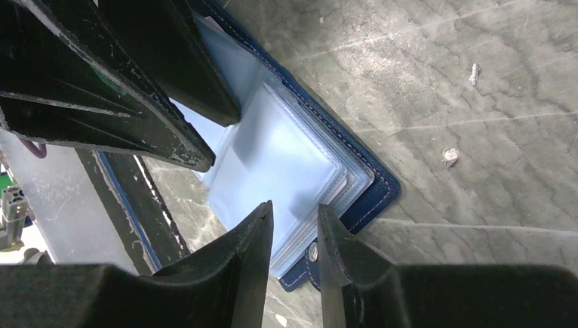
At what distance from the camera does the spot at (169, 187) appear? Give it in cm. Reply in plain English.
The z-distance from the camera to the spot at (169, 187) is 26.5 centimeters.
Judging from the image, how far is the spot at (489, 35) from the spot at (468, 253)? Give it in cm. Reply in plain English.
The estimated distance from the spot at (468, 253) to the spot at (489, 35) is 7.9 centimeters.
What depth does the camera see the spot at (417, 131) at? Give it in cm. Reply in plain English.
The camera sees the spot at (417, 131) at a depth of 12.3 centimeters.
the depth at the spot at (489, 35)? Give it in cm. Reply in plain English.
From where the picture was taken, the spot at (489, 35) is about 9.9 centimeters away.
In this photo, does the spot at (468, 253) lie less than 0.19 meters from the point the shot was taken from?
Yes.
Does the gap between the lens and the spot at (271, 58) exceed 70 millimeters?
Yes.
